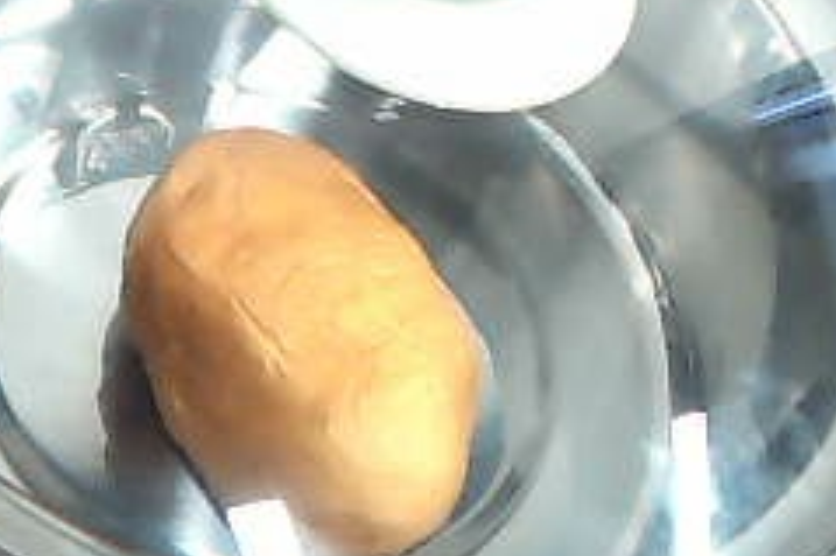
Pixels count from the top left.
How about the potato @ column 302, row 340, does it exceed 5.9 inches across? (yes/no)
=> No
